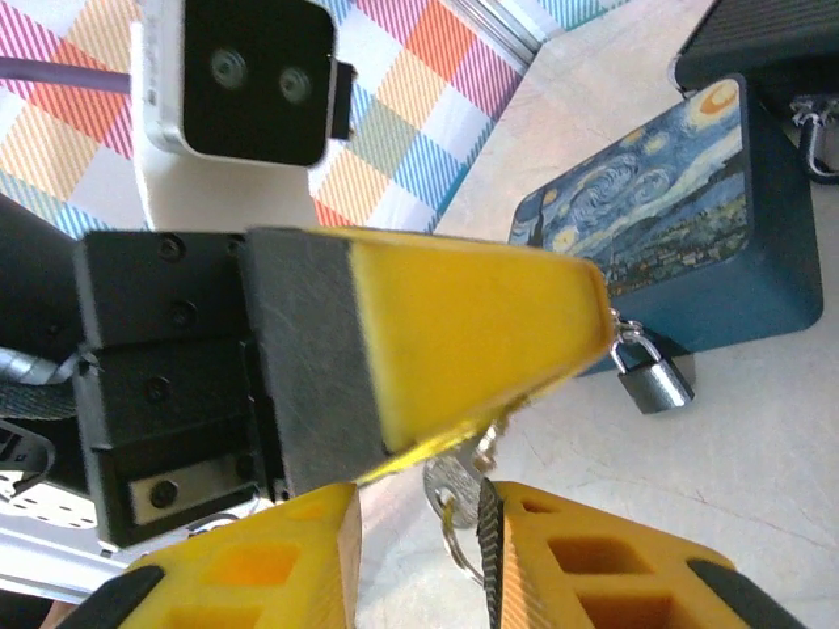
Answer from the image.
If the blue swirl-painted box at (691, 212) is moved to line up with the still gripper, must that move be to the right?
No
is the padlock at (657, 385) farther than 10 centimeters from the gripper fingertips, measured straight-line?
Yes
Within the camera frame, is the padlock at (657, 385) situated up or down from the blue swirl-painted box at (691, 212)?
Down
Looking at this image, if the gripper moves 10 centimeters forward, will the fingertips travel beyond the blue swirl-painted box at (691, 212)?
No
